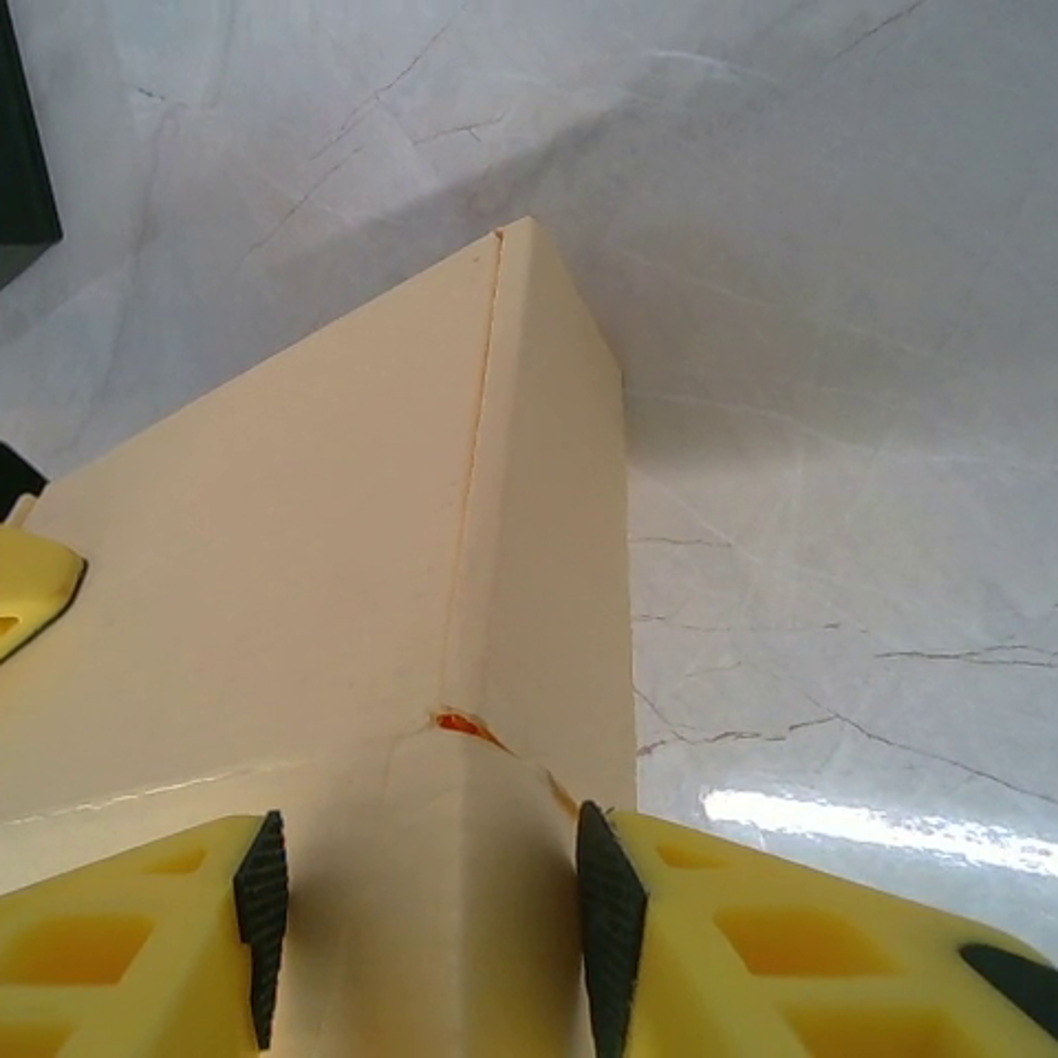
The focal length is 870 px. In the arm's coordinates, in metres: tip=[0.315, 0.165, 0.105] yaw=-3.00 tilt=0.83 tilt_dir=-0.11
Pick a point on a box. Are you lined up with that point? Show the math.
Box: at (347, 618)
Going straight down, the gripper lands at: (431, 858)
Gap right in the image ≈ -0.026 m
Gap up in the image ≈ 0.018 m
Image right, in the arm's axes = (cos(yaw), sin(yaw)) = (cos(-3.00), sin(-3.00)) = (-0.990, -0.141)
Image up, in the arm's axes = (-sin(yaw), cos(yaw)) = (0.141, -0.990)
Move = gap right × image right + gap up × image up = -0.026 × (-0.990, -0.141) + 0.018 × (0.141, -0.990) = (0.028, -0.014) m
New position = tip + move = (0.315, 0.165) + (0.028, -0.014) = (0.343, 0.151) m
Distance to move = √(0.028² + (-0.014)²) = 0.031 m
Lined up (within 0.02 m)? 0.031 ≥ 0.02, so no
